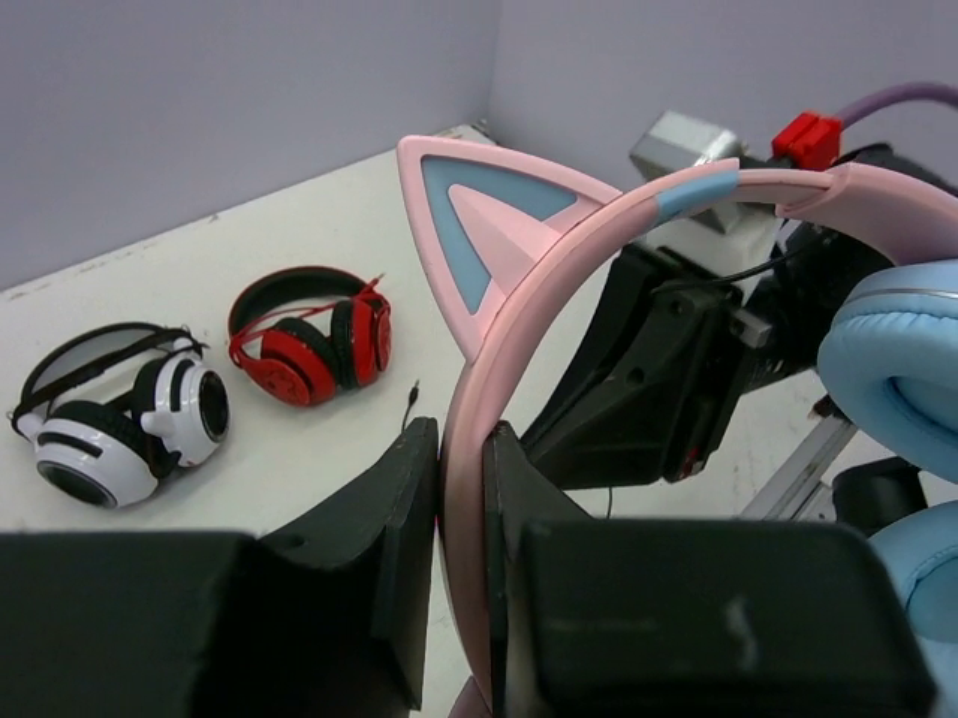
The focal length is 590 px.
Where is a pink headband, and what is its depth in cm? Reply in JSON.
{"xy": [536, 261], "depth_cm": 12.9}
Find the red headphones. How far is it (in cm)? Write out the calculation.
Location: (304, 365)
Endpoints: (231, 336), (389, 336)
Apparent size = 389 - 231 = 158 px
Actual size ≈ 15.5 cm
Distance from the camera = focal length * actual size / apparent size = 590 * 15.5 / 158 = 57.9 cm
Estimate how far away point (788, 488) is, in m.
0.604
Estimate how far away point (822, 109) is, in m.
0.619
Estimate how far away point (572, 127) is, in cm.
87.3
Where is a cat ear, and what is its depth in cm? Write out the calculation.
Location: (490, 208)
Endpoints: (399, 148), (532, 266)
Apparent size = sqrt((532 - 399)^2 + (266 - 148)^2) = 178 px
Actual size ≈ 3.8 cm
Distance from the camera = focal length * actual size / apparent size = 590 * 3.8 / 178 = 12.6 cm
